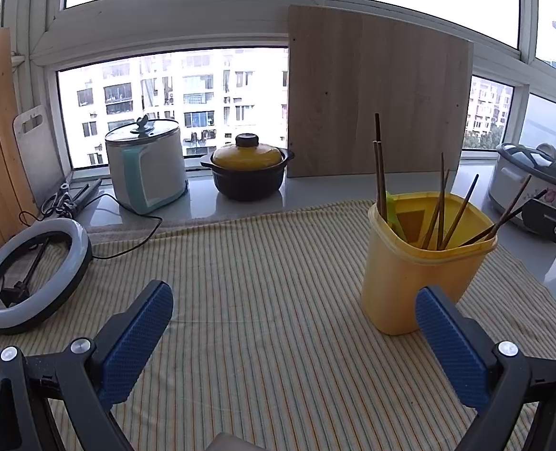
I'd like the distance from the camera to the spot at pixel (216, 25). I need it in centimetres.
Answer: Looks like 52 centimetres.
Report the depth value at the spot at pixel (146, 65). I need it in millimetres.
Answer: That's 590 millimetres.
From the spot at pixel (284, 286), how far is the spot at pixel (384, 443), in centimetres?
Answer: Approximately 24 centimetres.
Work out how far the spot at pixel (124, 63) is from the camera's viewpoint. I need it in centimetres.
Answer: It's roughly 57 centimetres from the lens.
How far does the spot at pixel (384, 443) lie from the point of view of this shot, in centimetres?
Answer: The depth is 21 centimetres.
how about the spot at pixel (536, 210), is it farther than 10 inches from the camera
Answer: No
